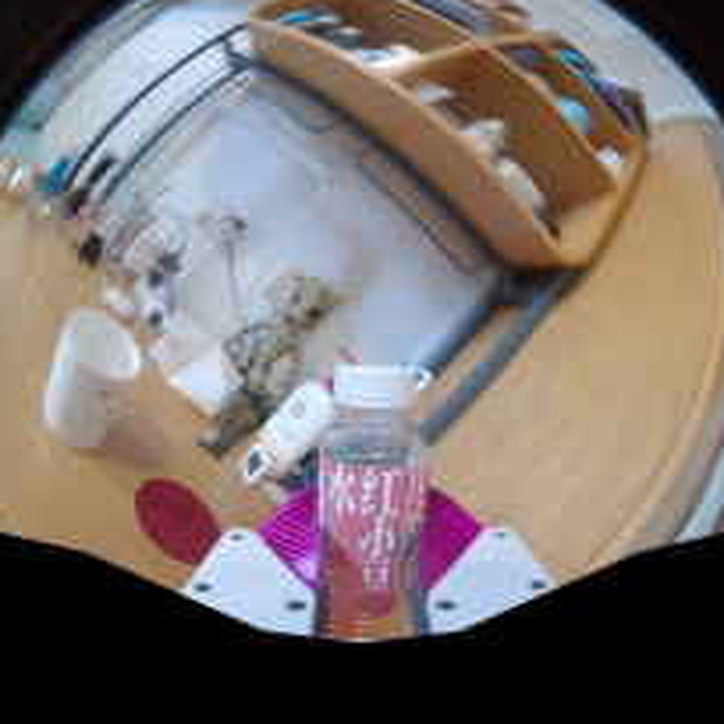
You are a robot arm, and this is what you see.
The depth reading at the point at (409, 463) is 4.2 inches.
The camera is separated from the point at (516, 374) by 15.9 inches.
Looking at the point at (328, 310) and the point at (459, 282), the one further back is the point at (459, 282).
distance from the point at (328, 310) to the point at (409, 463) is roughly 14.7 inches
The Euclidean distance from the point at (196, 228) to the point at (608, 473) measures 29.5 inches.
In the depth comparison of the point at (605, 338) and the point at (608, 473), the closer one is the point at (608, 473).
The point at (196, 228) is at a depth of 20.9 inches.
